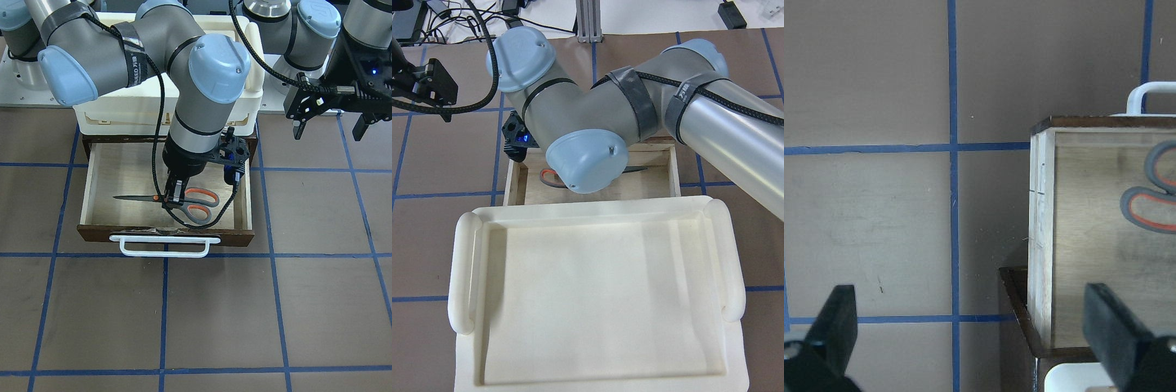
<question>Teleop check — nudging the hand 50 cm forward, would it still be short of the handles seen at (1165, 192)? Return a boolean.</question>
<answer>False</answer>
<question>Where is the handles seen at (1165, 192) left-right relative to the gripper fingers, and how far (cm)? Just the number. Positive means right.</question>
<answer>+20.2</answer>
